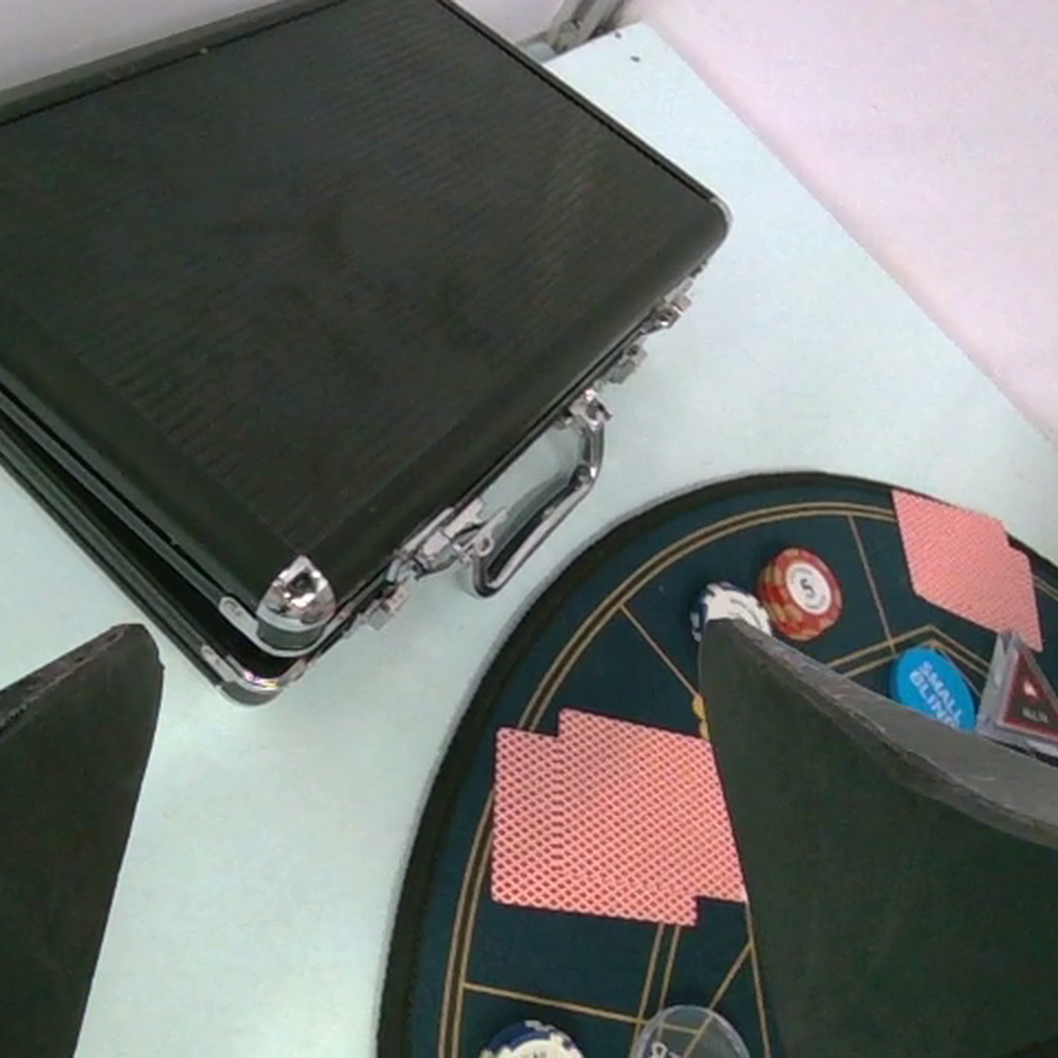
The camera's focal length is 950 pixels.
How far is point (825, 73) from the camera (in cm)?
59.4
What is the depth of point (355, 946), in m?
0.308
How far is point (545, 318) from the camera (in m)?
0.335
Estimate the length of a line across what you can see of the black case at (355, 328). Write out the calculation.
Actual size ≈ 24.7 cm
Edges: (99, 64), (550, 528)
Size in the image = √((550 - 99)² + (528 - 64)²) = 647 px
